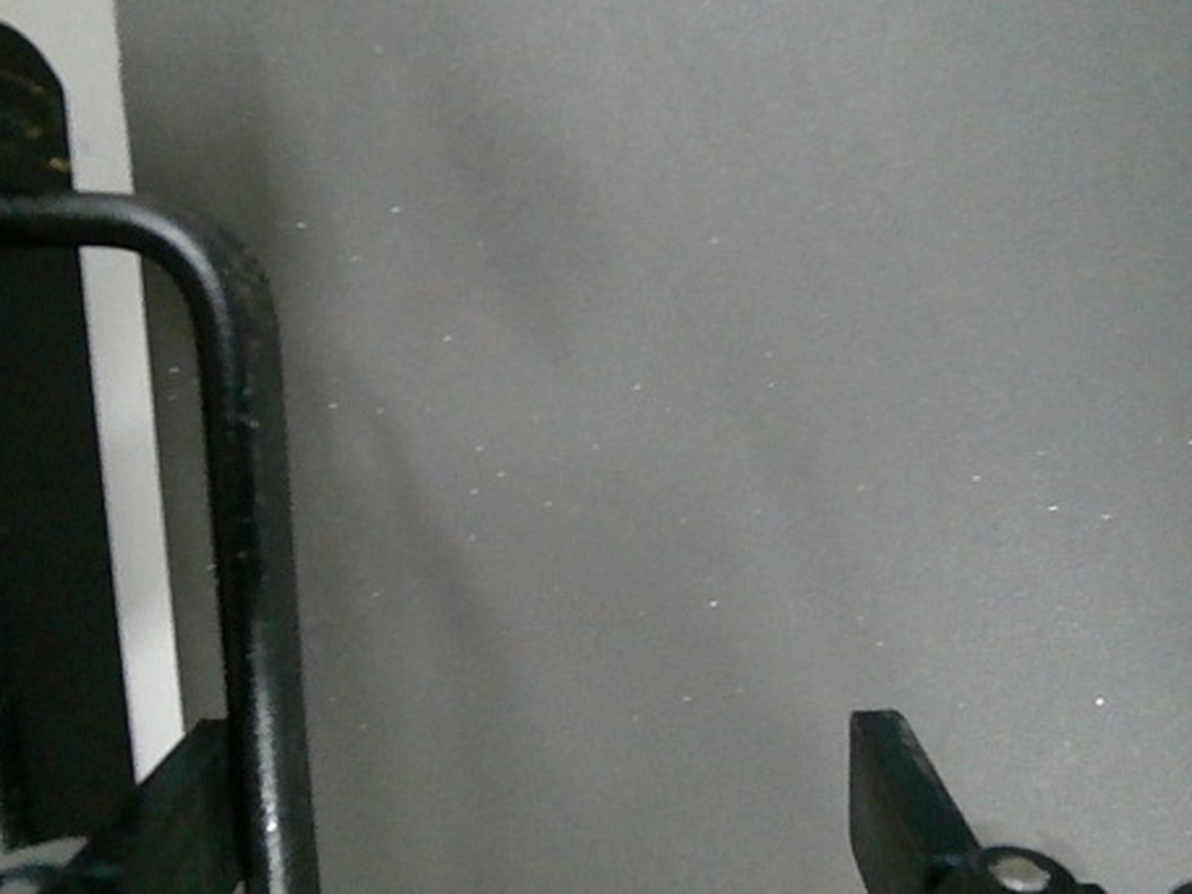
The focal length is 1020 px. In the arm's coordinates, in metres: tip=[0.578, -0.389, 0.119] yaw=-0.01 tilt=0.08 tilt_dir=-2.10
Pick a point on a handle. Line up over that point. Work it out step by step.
Handle: at (262, 547)
Where the gripper would land: (603, 545)
Error right in the picture ≈ -0.032 m
Error up in the picture ≈ 0.050 m
Picture right, in the arm's axes = (cos(yaw), sin(yaw)) = (cos(-0.01), sin(-0.01)) = (1.000, -0.010)
Picture up, in the arm's axes = (-sin(yaw), cos(yaw)) = (0.010, 1.000)
Move = error right * picture right + error up * picture up = -0.032 * (1.000, -0.010) + 0.050 * (0.010, 1.000) = (-0.032, 0.050) m
Goal = tip + move = (0.578, -0.389) + (-0.032, 0.050) = (0.546, -0.339) m
Distance to move = sqrt((-0.032)^2 + 0.050^2) = 0.059 m
Lined up before the move (within 0.02 m)? 0.059 >= 0.02, so no
